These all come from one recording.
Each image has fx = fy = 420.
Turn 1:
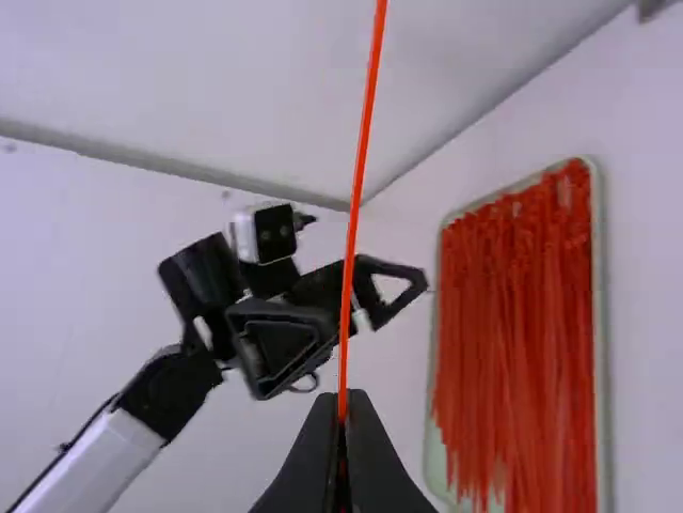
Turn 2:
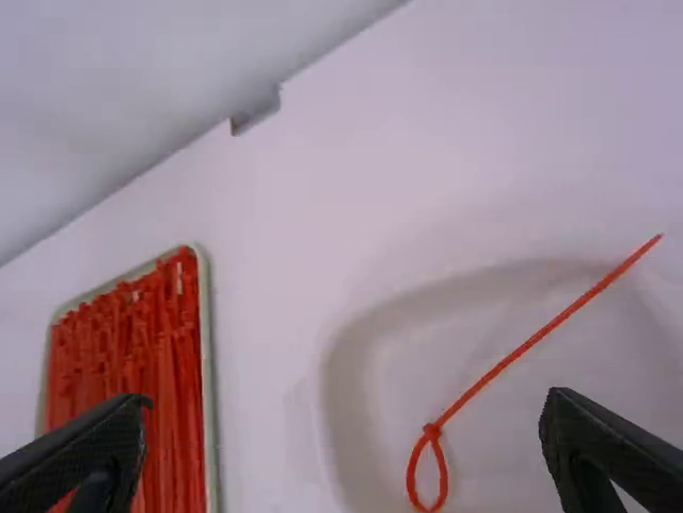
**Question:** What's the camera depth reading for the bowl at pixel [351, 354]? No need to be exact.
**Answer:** 0.27 meters

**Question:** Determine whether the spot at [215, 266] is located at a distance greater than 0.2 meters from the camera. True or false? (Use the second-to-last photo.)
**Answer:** True

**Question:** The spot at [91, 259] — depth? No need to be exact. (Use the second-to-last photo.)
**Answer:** 0.82 meters

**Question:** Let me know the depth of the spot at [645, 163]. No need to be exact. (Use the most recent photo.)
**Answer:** 0.24 meters

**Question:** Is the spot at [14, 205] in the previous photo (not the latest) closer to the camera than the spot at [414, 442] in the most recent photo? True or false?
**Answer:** False

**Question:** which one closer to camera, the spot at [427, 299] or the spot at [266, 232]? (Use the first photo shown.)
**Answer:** The spot at [266, 232]

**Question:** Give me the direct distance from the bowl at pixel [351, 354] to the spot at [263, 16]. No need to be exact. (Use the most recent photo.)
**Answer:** 0.31 meters

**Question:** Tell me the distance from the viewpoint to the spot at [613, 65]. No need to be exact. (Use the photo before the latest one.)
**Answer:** 0.40 meters

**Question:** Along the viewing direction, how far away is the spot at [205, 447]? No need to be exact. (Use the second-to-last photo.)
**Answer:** 0.83 meters

